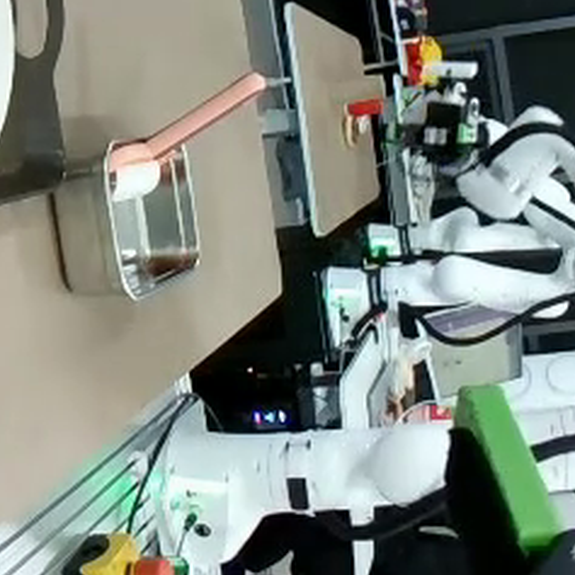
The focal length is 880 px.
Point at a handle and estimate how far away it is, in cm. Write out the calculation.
Position in the image: (251, 86)
Opposite edges: (151, 151), (262, 78)
Size in pixels = sqrt((262 - 151)^2 + (151 - 78)^2) = 133 px
Actual size ≈ 10.8 cm
Depth = focal length * actual size / size in pixels = 880 * 10.8 / 133 = 71.5 cm
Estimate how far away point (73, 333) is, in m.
0.684
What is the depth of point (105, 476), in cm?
100.5
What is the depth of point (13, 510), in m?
0.564
